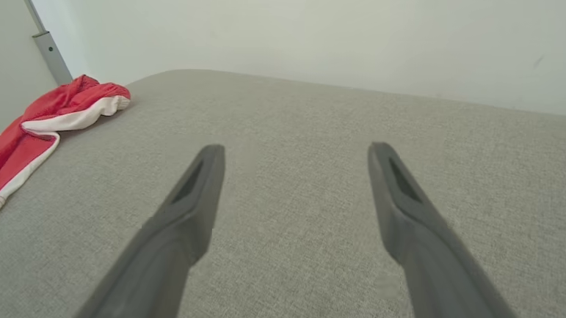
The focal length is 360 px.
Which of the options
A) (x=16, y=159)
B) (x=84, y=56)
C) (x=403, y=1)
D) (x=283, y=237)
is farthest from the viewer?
(x=84, y=56)

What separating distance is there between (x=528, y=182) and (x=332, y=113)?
19.3cm

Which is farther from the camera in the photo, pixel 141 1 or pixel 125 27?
pixel 125 27

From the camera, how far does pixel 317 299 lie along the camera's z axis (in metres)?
0.206

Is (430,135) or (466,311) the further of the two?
(430,135)

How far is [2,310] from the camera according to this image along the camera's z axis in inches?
10.35

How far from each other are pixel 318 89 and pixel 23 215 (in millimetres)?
332

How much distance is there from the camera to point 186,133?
392 mm

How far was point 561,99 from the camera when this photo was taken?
1.477 ft

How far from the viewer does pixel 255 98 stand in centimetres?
44.4

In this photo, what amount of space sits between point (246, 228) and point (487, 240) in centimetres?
15.8

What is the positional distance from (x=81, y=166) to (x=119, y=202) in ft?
0.324

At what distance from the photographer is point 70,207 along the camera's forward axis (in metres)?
0.331

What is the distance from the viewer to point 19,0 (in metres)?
0.959

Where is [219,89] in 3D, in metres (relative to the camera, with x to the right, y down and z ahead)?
(-0.086, -0.095, 0.494)

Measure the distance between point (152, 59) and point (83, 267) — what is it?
0.763m

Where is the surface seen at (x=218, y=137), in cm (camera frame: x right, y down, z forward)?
(-6.5, -2.3, 37.2)

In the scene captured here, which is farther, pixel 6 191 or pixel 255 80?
pixel 255 80

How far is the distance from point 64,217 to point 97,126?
0.580 feet

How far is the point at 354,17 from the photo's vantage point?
0.559m

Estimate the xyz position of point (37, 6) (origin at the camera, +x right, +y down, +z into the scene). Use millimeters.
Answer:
(-680, -424, 1008)

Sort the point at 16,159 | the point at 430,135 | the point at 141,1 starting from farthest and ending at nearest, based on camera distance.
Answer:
the point at 141,1 → the point at 16,159 → the point at 430,135

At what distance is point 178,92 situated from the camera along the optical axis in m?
0.512
